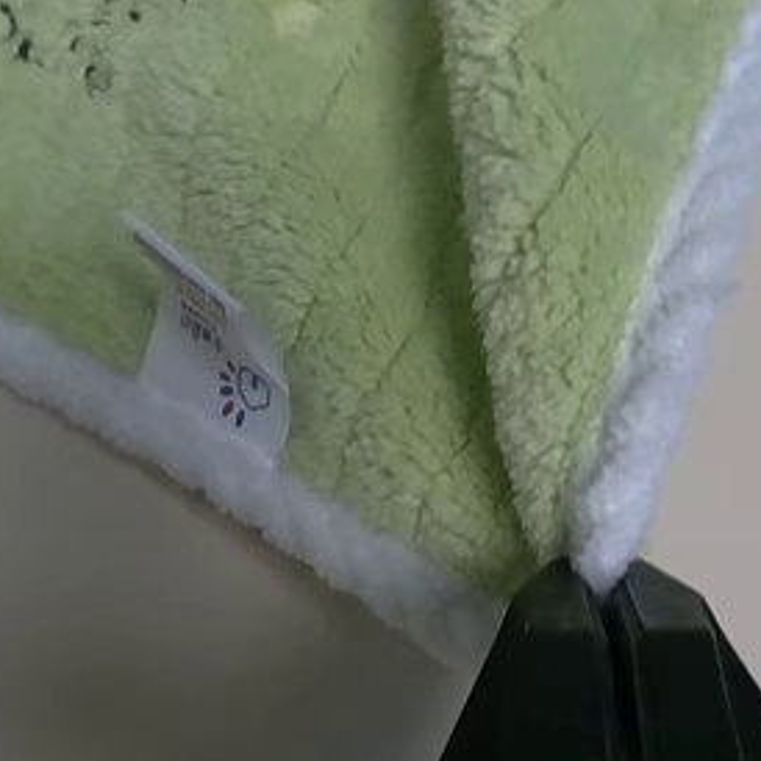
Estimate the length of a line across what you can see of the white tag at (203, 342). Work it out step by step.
Actual size ≈ 1.7 cm
Endpoints: (157, 393), (237, 305)
Size in the image = √((237 - 157)² + (393 - 305)²) = 119 px
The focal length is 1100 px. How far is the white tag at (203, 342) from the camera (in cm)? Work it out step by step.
Distance = focal length × actual size / size in the image = 1100 × 1.7 / 119 = 15.7 cm
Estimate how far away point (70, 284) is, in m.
0.157
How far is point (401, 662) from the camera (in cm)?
17.2
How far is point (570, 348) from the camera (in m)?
0.140
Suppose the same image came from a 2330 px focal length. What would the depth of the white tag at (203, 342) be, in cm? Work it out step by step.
Distance = focal length × actual size / size in the image = 2330 × 1.7 / 119 = 33.3 cm
